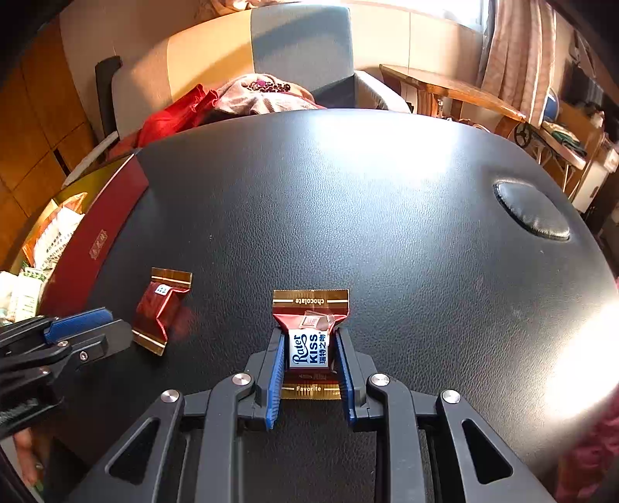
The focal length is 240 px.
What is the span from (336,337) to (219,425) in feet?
0.22

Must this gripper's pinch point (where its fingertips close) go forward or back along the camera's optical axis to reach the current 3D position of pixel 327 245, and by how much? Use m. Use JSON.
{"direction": "forward", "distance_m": 0.051}

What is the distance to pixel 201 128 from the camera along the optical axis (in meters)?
0.38

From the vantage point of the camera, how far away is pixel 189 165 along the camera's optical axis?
11.07 inches

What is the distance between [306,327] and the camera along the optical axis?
0.11m

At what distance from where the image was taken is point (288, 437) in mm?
107

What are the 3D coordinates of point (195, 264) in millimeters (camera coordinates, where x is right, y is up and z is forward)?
(-92, 6, 179)

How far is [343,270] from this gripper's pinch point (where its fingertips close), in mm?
58

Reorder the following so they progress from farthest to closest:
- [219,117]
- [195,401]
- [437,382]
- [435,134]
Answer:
1. [219,117]
2. [435,134]
3. [437,382]
4. [195,401]

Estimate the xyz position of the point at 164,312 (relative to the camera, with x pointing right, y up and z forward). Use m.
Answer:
(-0.096, -0.027, 0.136)

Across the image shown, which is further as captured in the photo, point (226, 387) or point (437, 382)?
point (437, 382)

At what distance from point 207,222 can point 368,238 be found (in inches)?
5.73

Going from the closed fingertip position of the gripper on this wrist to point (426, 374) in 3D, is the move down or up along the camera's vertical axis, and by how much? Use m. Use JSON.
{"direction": "down", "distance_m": 0.025}

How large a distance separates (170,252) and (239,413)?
17.4cm

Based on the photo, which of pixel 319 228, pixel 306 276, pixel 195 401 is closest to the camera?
pixel 195 401

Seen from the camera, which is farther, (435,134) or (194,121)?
(194,121)

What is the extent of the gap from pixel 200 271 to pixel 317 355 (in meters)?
0.12

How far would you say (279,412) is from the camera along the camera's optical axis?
0.12 metres

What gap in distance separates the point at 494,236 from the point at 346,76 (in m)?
0.85

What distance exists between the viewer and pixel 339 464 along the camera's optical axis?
0.10 meters

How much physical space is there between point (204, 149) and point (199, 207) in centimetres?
16.1

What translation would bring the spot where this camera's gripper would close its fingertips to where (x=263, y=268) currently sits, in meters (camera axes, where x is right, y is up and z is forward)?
(-0.034, 0.038, 0.042)

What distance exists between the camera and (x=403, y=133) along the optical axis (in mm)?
299

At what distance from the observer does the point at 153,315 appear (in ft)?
0.43

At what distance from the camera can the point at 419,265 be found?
165mm

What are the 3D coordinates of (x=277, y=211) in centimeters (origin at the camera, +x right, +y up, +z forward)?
(-2.7, 5.3, 20.6)

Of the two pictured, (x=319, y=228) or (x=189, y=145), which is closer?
(x=319, y=228)
